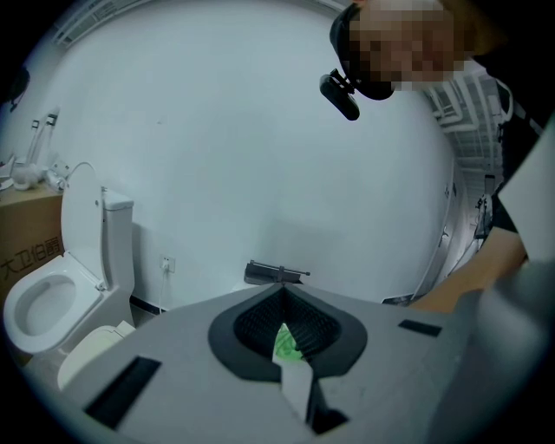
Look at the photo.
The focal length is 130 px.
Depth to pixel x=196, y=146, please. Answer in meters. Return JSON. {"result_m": 0.428}
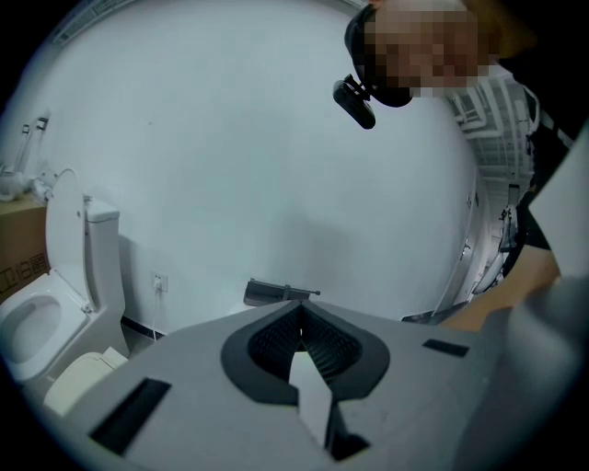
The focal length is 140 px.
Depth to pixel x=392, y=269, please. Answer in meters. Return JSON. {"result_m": 0.695}
